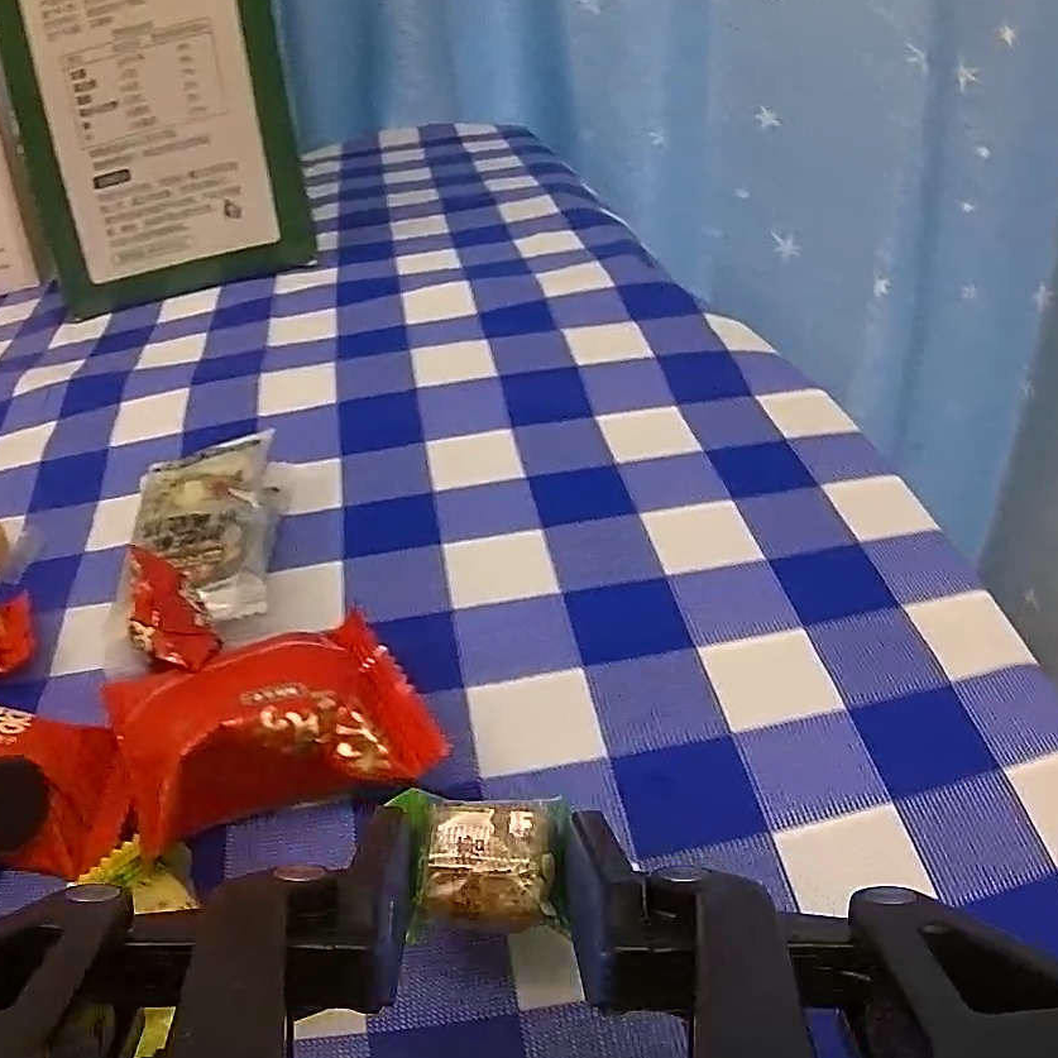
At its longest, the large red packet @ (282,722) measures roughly 2.5 inches.
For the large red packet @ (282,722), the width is 1.4 inches.
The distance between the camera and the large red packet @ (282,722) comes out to 7.3 inches.
